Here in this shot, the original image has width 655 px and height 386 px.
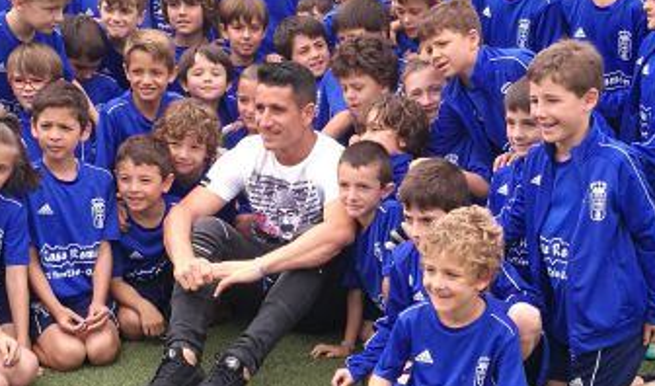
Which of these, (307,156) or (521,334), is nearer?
(521,334)

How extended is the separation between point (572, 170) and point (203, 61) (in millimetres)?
1797

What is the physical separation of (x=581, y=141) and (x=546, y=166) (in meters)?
0.14

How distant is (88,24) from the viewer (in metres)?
4.57

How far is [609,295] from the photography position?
322 cm

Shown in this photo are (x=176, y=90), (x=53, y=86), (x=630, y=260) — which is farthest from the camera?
(x=176, y=90)

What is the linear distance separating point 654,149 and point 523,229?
635mm

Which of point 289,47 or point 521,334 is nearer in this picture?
point 521,334

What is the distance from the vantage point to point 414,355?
3048mm

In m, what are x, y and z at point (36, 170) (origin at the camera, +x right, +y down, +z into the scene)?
(-1.09, -0.09, 3.91)

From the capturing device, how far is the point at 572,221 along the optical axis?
321 centimetres

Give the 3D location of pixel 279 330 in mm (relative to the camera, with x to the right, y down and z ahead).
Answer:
(-166, 481, 3669)

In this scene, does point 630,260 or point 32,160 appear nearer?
point 630,260

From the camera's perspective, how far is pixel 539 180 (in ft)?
10.8

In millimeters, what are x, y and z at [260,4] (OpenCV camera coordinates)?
(-307, -860, 4657)

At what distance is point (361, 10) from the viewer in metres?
4.49

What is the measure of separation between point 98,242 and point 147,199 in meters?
0.24

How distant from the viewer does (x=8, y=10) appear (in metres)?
4.56

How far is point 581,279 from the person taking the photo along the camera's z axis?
10.6ft

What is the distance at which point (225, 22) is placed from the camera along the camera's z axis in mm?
4673

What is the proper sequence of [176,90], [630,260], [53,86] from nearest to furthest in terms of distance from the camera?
[630,260] < [53,86] < [176,90]

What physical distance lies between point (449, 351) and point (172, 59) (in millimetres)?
1894

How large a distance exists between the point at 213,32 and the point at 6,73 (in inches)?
41.0
